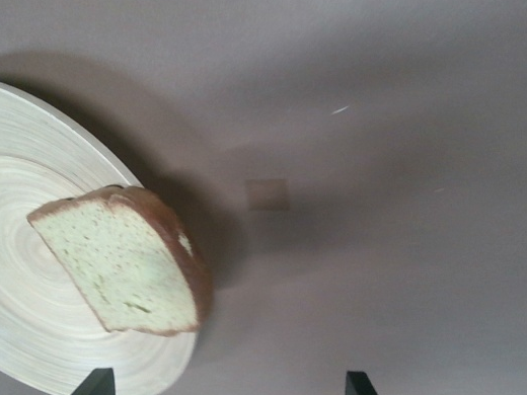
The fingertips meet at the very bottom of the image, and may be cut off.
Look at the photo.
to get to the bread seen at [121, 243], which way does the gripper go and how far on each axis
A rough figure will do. Left 7 centimetres, up 5 centimetres and forward 9 centimetres.
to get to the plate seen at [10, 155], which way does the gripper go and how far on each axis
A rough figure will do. Left 17 centimetres, up 11 centimetres and forward 14 centimetres.
